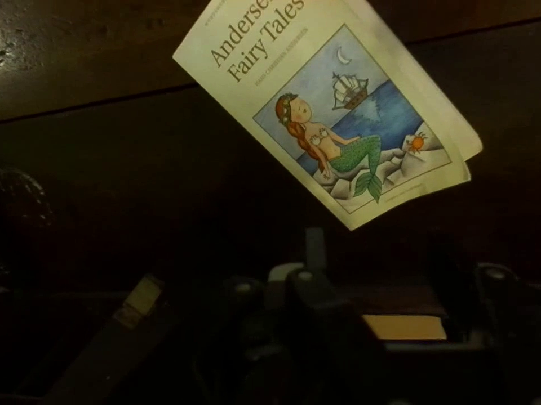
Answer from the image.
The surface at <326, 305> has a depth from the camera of 103 millimeters.
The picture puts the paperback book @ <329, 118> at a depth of 306 millimeters.
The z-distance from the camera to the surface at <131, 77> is 370 millimeters.
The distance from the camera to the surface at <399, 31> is 282 millimeters.
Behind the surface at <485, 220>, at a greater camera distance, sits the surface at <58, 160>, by 110 millimeters.
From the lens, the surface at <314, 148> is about 323 millimeters away.
